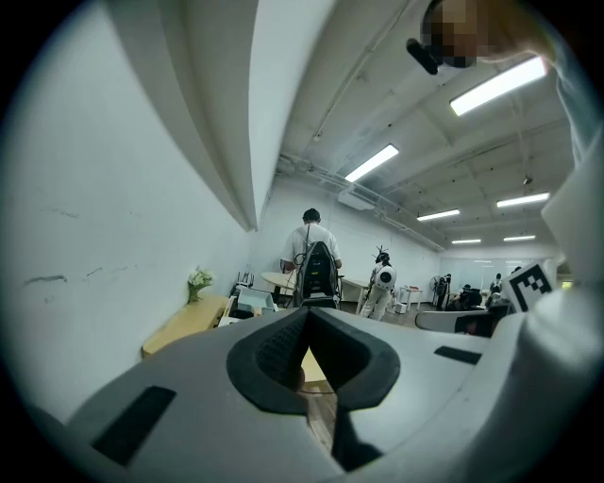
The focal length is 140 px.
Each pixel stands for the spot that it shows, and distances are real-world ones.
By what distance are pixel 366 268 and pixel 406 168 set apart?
2804 millimetres

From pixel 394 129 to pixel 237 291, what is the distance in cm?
359.0

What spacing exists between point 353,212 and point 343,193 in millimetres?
816

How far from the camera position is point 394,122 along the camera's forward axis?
1.550 meters

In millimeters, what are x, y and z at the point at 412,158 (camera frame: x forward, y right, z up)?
(2095, 2072, 1553)

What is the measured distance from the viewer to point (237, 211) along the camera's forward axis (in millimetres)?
1297

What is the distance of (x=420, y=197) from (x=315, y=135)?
351.9 cm

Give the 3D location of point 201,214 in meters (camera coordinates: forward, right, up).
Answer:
(0.568, -0.470, 0.115)

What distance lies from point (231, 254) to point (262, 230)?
176.8 centimetres

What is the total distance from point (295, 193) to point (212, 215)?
299.4 cm

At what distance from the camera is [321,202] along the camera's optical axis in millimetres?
3681

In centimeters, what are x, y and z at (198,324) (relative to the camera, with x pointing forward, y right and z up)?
(45.6, -43.2, -34.8)

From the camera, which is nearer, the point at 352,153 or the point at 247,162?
the point at 247,162

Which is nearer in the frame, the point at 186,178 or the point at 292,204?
the point at 186,178

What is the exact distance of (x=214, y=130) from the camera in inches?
15.23

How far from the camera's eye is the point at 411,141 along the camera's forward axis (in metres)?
1.782

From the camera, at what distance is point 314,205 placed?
362.8 centimetres

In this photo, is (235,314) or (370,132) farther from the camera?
(370,132)

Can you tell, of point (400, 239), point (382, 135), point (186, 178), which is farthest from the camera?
point (400, 239)

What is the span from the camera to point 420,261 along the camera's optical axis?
182.95 inches

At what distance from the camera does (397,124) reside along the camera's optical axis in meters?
1.573

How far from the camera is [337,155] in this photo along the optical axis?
2.500 metres

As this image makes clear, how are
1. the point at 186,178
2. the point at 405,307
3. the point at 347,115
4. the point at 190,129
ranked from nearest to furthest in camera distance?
the point at 190,129 < the point at 186,178 < the point at 347,115 < the point at 405,307
